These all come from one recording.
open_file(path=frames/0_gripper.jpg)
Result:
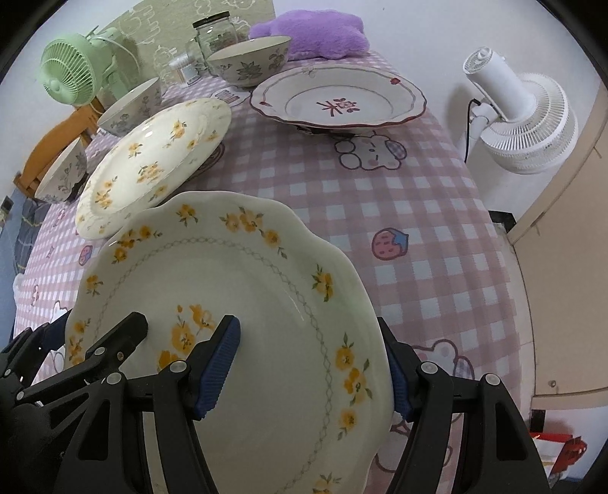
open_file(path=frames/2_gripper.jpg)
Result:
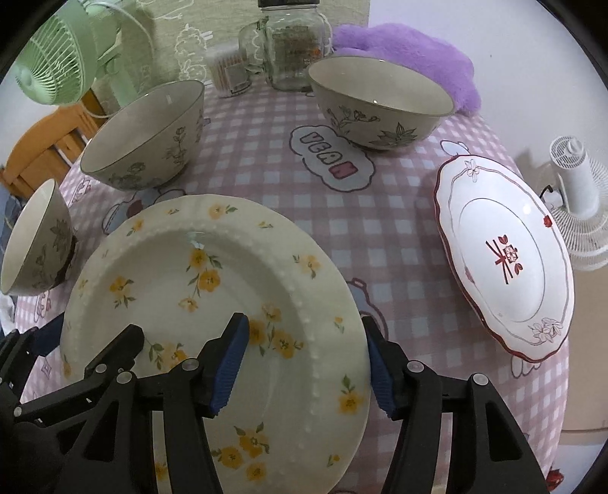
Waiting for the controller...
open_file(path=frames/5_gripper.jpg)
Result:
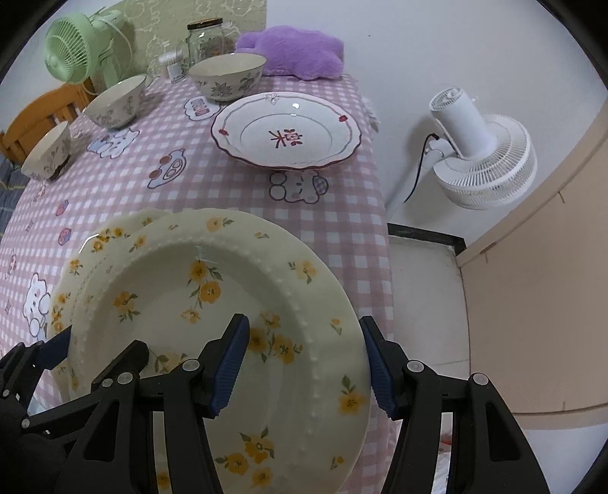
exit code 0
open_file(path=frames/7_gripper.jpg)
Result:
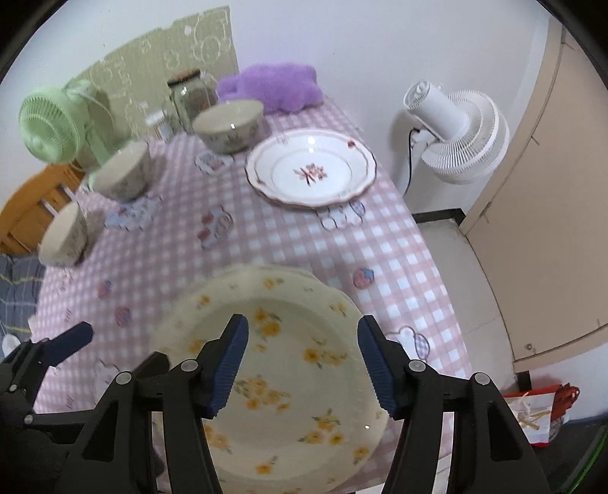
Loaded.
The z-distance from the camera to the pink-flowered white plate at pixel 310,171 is 32.1 cm.
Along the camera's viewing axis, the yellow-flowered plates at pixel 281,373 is 19.0 cm out.
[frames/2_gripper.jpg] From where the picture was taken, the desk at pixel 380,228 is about 16.0 cm away.
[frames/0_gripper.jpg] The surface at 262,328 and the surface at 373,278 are 6.9 cm apart.
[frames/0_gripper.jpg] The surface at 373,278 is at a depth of 13.2 cm.
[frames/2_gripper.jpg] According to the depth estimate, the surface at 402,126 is 12.9 cm from the camera.
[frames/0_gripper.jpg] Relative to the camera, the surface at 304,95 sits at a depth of 22.6 cm.
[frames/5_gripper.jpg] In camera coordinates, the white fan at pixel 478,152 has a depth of 35.1 cm.
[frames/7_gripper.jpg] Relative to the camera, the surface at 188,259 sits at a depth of 26.7 cm.
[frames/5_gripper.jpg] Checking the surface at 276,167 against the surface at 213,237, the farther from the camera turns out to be the surface at 276,167.
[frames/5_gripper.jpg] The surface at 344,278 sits 20.2 cm from the camera.
